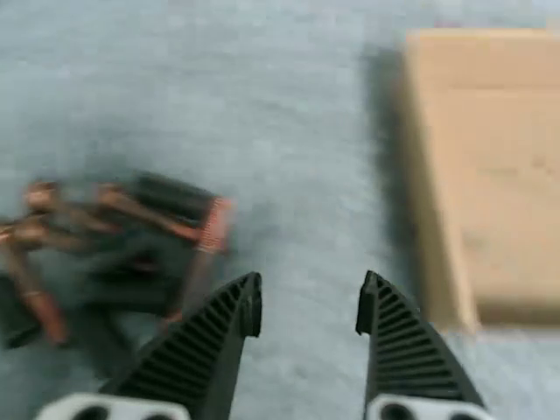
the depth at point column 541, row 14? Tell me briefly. Point column 541, row 14 lies at roughly 27 cm from the camera.
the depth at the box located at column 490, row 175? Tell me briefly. The box located at column 490, row 175 lies at roughly 22 cm from the camera.
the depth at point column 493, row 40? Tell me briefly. Point column 493, row 40 lies at roughly 22 cm from the camera.
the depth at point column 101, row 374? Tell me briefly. Point column 101, row 374 lies at roughly 18 cm from the camera.
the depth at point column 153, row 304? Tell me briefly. Point column 153, row 304 lies at roughly 18 cm from the camera.
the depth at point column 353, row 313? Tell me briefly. Point column 353, row 313 lies at roughly 20 cm from the camera.
